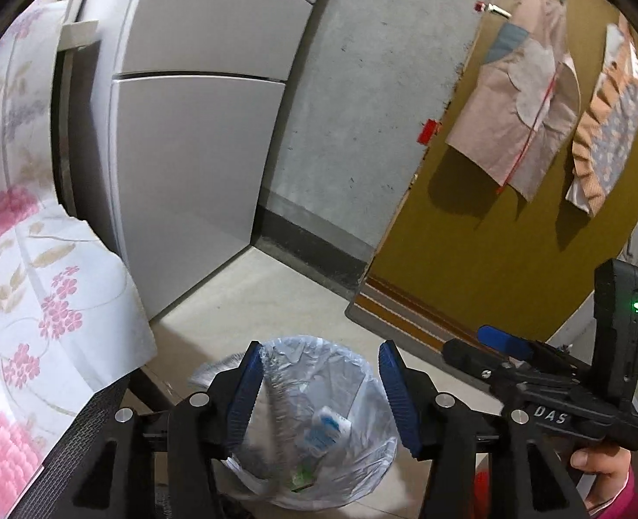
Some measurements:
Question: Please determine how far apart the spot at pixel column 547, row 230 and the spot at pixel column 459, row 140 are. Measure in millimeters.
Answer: 397 millimeters

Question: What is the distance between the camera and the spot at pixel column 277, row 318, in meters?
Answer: 0.778 meters

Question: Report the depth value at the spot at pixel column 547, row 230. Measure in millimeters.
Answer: 572 millimeters

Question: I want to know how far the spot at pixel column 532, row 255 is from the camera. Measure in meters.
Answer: 0.627 meters

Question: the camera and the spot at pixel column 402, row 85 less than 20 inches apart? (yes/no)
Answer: No

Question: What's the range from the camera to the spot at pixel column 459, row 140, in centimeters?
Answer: 50.9 centimeters

